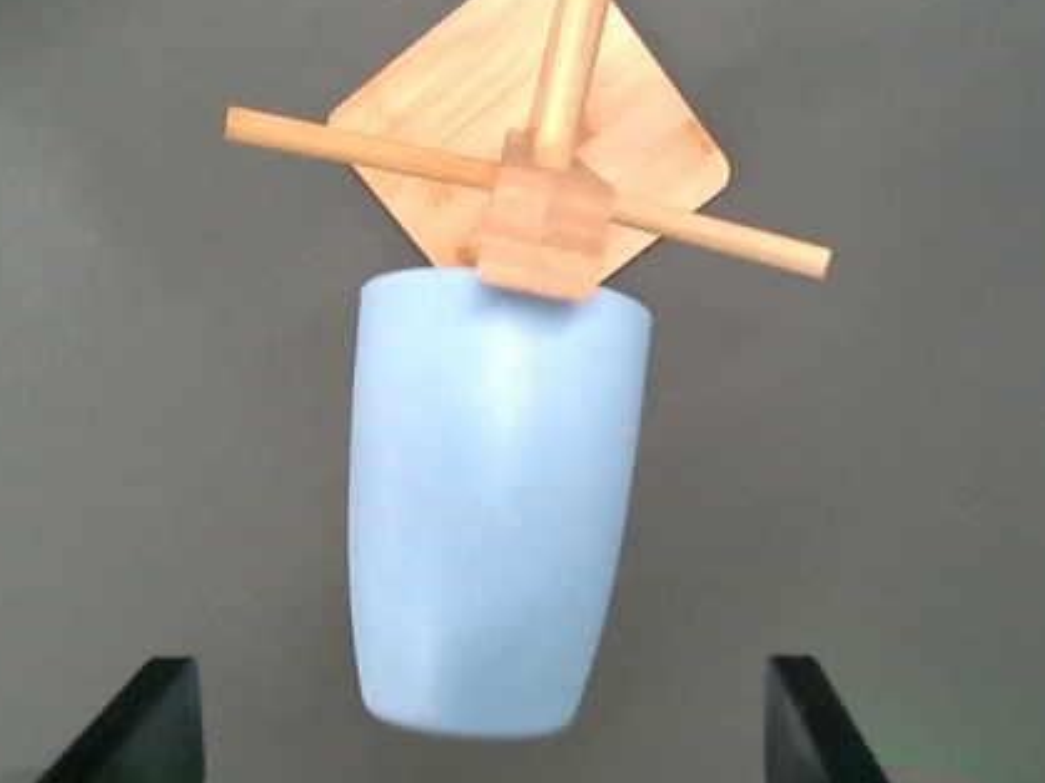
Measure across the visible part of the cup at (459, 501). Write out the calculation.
Actual span ≈ 6.9 cm
Edges: (350, 490), (625, 520)
Span in the image = √((625 − 350)² + (520 − 490)²) = 277 px
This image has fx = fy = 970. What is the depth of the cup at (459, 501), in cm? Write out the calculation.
Depth = focal length × actual span ÷ span in the image = 970 × 6.9 ÷ 277 = 24.2 cm
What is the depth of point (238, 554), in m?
0.58
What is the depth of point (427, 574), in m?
0.22
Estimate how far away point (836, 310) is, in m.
0.55
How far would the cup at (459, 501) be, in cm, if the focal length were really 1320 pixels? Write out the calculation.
Depth = focal length × actual span ÷ span in the image = 1320 × 6.9 ÷ 277 = 32.9 cm
